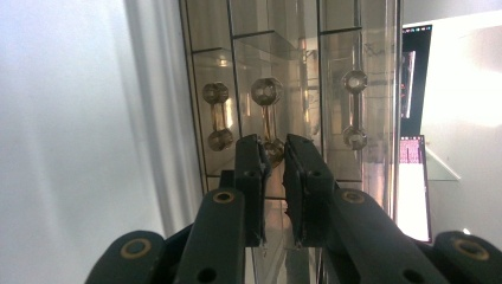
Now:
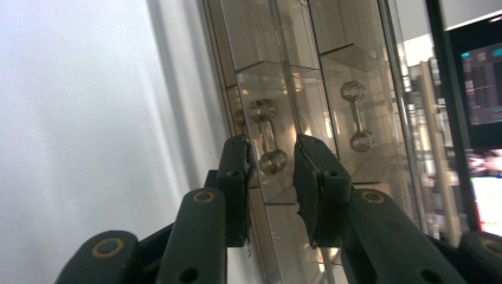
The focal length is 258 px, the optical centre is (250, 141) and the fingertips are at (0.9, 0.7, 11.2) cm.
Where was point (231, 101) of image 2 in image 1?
[196, 70]
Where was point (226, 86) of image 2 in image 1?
[192, 50]
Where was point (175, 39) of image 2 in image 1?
out of view
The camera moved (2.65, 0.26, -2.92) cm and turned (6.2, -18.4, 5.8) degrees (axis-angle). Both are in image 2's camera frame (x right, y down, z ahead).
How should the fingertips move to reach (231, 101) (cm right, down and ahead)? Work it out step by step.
Match in image 1: (196, 70)
Lens distortion: small
With the camera's turn undone = (196, 70) rotated by (-6.2, 18.4, -5.8) degrees = (275, 102)
Disparity in x = 275 - 231 = 44 px
Pixels from centre = 275 - 250 = 25 px
Depth = (focal length * move right - pixels from centre * move ahead) / disparity = (258 * 2.65 - 25 * (-2.92)) / 44 = (683.7 - (-73)) / 44 = 756.7 / 44 = 17.2 cm
Right of the camera = (x - centre x) * depth / focal length = (231 - 250) * 17.2 / 258 = -1.3 cm
Down from the camera = (y - centre y) * depth / focal length = (101 - 141) * 17.2 / 258 = -2.7 cm
Offset = (right, down, depth) - fingertips = (-1.3, -2.7, 17.2) - (0.9, 0.7, 11.2) = (-2.2, -3.4, 6.0) cm
Would closing now pinch that exact spot? no
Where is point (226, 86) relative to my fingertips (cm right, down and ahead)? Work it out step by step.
Match in image 1: (192, 50)
Lens distortion: small
With the camera's turn undone = (192, 50) rotated by (-6.2, 18.4, -5.8) degrees = (269, 84)
Disparity in x = 269 - 226 = 43 px
Pixels from centre = 269 - 250 = 19 px
Depth = (focal length * move right - pixels from centre * move ahead) / disparity = (258 * 2.65 - 19 * (-2.92)) / 43 = (683.7 - (-55.48)) / 43 = 739.18 / 43 = 17.2 cm
Right of the camera = (x - centre x) * depth / focal length = (226 - 250) * 17.2 / 258 = -1.6 cm
Down from the camera = (y - centre y) * depth / focal length = (86 - 141) * 17.2 / 258 = -3.7 cm
Offset = (right, down, depth) - fingertips = (-1.6, -3.7, 17.2) - (0.9, 0.7, 11.2) = (-2.5, -4.4, 6.0) cm
Would closing now pinch that exact spot? no
